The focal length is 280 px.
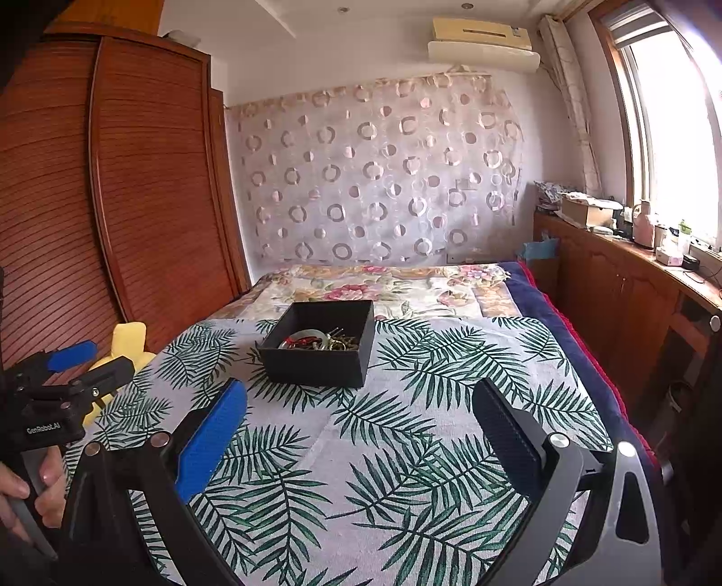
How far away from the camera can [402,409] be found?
283 millimetres

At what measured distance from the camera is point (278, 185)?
207.2cm

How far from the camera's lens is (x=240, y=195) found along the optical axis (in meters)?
2.140

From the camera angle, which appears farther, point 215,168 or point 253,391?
point 215,168

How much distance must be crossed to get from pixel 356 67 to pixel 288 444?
2.381 m

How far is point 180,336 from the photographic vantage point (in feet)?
1.570

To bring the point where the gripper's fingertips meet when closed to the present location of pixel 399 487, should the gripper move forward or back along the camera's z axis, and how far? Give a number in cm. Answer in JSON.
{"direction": "forward", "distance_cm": 6.8}

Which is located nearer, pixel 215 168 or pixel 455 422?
pixel 455 422

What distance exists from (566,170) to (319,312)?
2.356 m

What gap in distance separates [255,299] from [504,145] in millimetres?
2000

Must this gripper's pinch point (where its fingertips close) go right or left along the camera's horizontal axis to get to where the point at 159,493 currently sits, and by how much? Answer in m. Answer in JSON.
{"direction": "left", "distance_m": 0.050}

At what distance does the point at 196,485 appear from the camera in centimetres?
6.1

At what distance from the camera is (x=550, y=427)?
0.709 feet

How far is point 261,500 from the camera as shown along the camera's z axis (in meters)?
0.190

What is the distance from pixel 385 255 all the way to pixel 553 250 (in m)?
1.294

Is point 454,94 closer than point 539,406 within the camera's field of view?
No

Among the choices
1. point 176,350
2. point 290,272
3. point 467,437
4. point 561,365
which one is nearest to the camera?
point 467,437

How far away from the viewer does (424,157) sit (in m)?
1.818

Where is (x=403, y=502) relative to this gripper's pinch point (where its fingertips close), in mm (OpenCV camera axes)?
(34, 127, 55)

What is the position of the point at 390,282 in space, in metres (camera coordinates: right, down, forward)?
(0.148, -0.105, 1.372)

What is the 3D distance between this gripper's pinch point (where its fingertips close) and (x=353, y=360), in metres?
0.175

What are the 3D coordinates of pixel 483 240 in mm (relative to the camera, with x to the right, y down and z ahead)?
(959, -499, 1976)

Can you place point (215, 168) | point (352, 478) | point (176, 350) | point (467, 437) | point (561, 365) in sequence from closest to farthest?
point (352, 478), point (467, 437), point (561, 365), point (176, 350), point (215, 168)

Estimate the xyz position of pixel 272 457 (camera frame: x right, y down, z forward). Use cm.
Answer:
(-8.7, 15.3, 23.6)

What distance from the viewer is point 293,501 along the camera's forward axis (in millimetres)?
191

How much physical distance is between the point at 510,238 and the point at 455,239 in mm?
452

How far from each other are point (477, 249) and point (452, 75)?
1.415m
